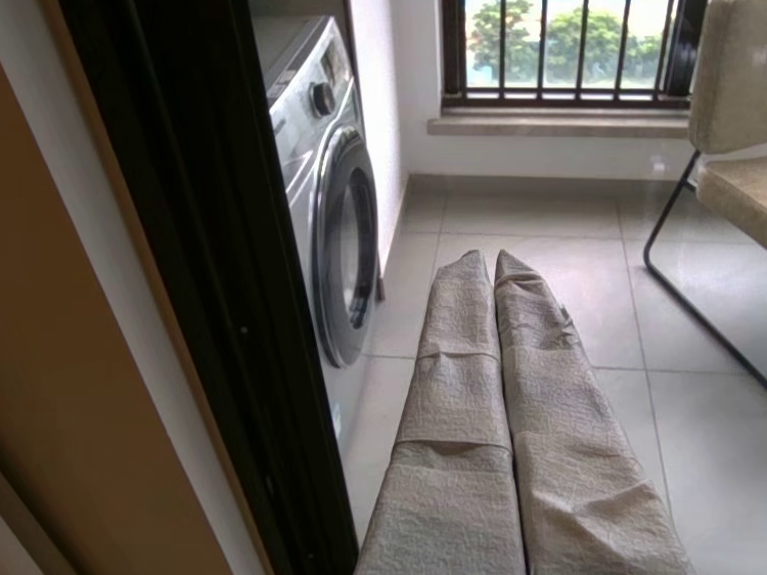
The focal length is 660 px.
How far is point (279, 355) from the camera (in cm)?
82.0
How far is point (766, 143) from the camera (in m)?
1.69
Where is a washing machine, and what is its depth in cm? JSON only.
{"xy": [298, 41], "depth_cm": 117.9}
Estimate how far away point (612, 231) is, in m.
2.08
